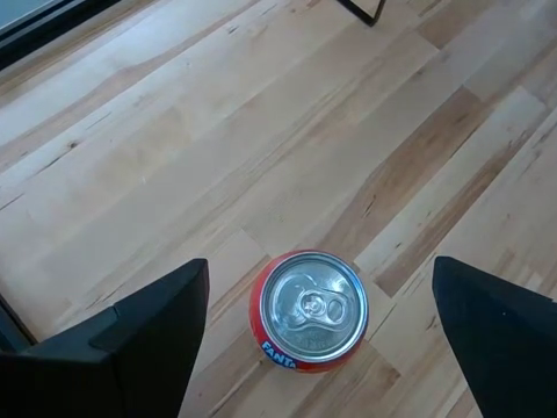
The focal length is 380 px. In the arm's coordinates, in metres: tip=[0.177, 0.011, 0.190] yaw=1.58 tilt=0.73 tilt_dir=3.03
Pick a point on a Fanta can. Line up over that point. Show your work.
Fanta can: at (309, 309)
Where the gripper would land: (291, 312)
Gap right in the picture ≈ 0.009 m
Gap up in the picture ≈ 0.001 m
Picture right, in the arm's axes = (cos(yaw), sin(yaw)) = (cos(1.58), sin(1.58)) = (-0.009, 1.000)
Picture up, in the arm's axes = (-sin(yaw), cos(yaw)) = (-1.000, -0.009)
Move = gap right * picture right + gap up * picture up = 0.009 * (-0.009, 1.000) + 0.001 * (-1.000, -0.009) = (-0.001, 0.009) m
Goal = tip + move = (0.177, 0.011) + (-0.001, 0.009) = (0.176, 0.020) m
Length of the move = sqrt((-0.001)^2 + 0.009^2) = 0.009 m
Lined up before moving (within 0.02 m)? 0.009 < 0.02, so yes
